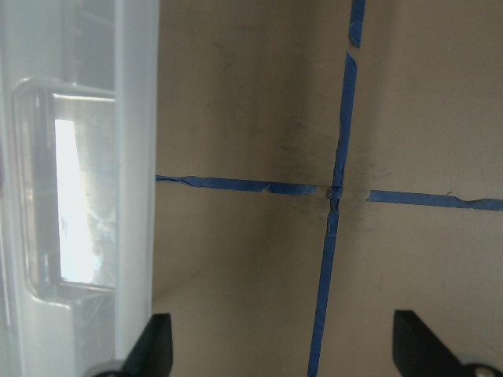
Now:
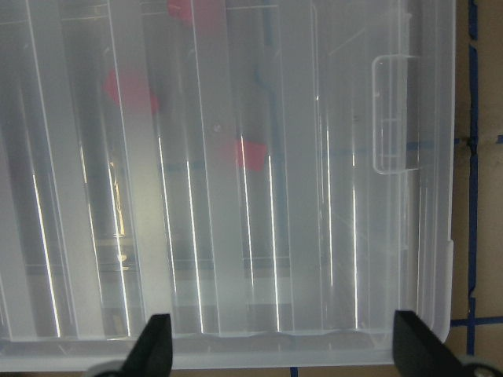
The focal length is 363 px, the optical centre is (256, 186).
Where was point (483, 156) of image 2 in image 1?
[347, 215]
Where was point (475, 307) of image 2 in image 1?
out of view
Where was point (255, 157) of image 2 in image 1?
out of view
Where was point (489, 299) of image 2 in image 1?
out of view
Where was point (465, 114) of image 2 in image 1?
[329, 154]
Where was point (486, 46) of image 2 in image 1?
[373, 61]
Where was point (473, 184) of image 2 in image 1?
[328, 250]
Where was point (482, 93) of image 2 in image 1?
[357, 129]
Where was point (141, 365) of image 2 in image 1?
on the gripper
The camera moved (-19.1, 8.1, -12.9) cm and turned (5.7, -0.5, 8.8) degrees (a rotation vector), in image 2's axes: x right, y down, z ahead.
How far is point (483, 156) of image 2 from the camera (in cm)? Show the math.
Same point in image 1: (347, 215)
Lens distortion: small
With the camera's turn undone = (347, 215) rotated by (-5.7, 0.5, -8.8) degrees = (358, 237)
Parallax in x = 358 − 483 = -125 px
Pixels from centre = 358 − 256 = 102 px
Depth = (focal length × move right − pixels from centre × move ahead) ÷ parallax = (363 × (-19.1) − 102 × (-12.9)) ÷ (-125) = (-6933.3 − (-1315.8)) ÷ (-125) = -5617.5 ÷ (-125) = 44.9 cm
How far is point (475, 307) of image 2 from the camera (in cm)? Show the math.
Same point in image 1: out of view, so can't triangulate
Estimated depth ≈ 47.5 cm
